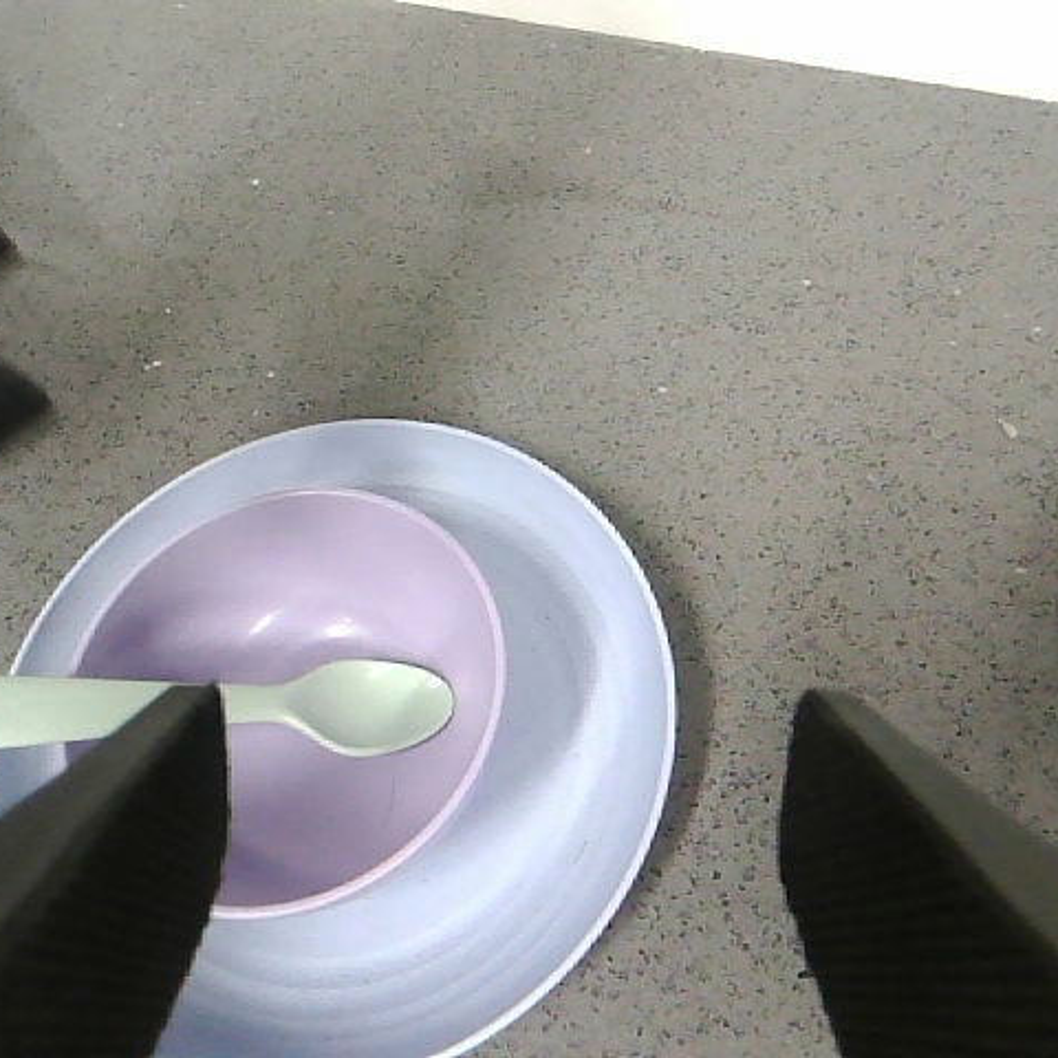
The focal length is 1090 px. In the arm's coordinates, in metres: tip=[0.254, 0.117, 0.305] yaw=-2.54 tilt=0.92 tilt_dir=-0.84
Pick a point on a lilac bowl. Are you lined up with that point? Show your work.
Lilac bowl: at (296, 583)
Spot straight below the gripper: (623, 1004)
Offset right in the picture ≈ -0.108 m
Offset up in the picture ≈ 0.131 m
Picture right, in the arm's axes = (cos(yaw), sin(yaw)) = (cos(-2.54), sin(-2.54)) = (-0.824, -0.566)
Picture up, in the arm's axes = (-sin(yaw), cos(yaw)) = (0.566, -0.824)
Move = offset right × picture right + offset up × picture up = -0.108 × (-0.824, -0.566) + 0.131 × (0.566, -0.824) = (0.163, -0.047) m
New position = tip + move = (0.254, 0.117) + (0.163, -0.047) = (0.417, 0.070) m
Distance to move = √(0.163² + (-0.047)²) = 0.170 m
Lined up (within 0.02 m)? 0.170 ≥ 0.02, so no
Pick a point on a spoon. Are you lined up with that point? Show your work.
Spoon: at (360, 706)
Spot straight below the gripper: (623, 1004)
Offset right in the picture ≈ -0.081 m
Offset up in the picture ≈ 0.086 m
Picture right, in the arm's axes = (cos(yaw), sin(yaw)) = (cos(-2.54), sin(-2.54)) = (-0.824, -0.566)
Picture up, in the arm's axes = (-sin(yaw), cos(yaw)) = (0.566, -0.824)
Move = offset right × picture right + offset up × picture up = -0.081 × (-0.824, -0.566) + 0.086 × (0.566, -0.824) = (0.115, -0.025) m
New position = tip + move = (0.254, 0.117) + (0.115, -0.025) = (0.369, 0.092) m
Distance to move = √(0.115² + (-0.025)²) = 0.118 m
Lined up (within 0.02 m)? 0.118 ≥ 0.02, so no
